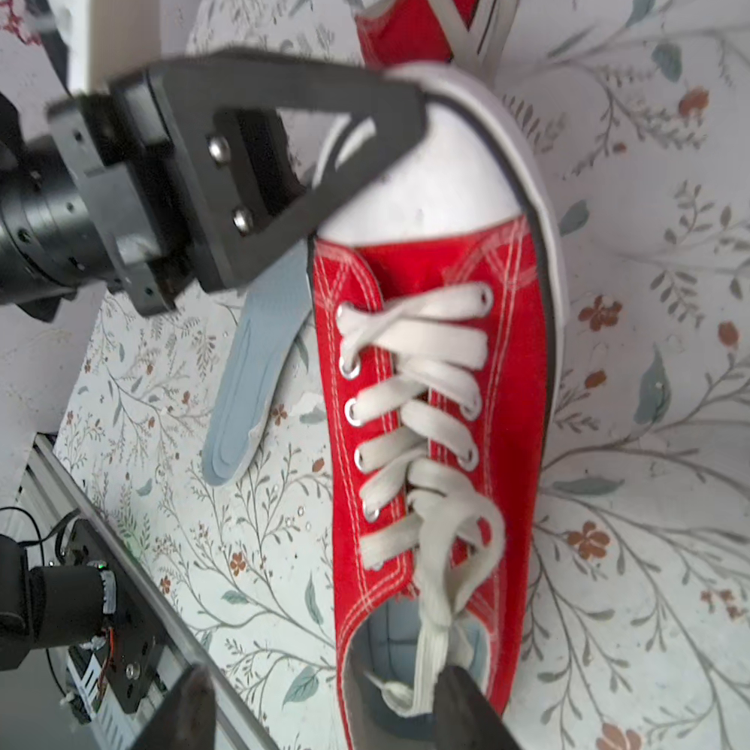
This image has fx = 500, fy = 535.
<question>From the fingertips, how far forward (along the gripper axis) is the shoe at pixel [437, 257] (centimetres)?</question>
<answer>That'd be 11.0 centimetres.</answer>
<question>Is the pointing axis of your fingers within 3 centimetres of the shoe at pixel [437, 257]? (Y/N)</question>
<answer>N</answer>
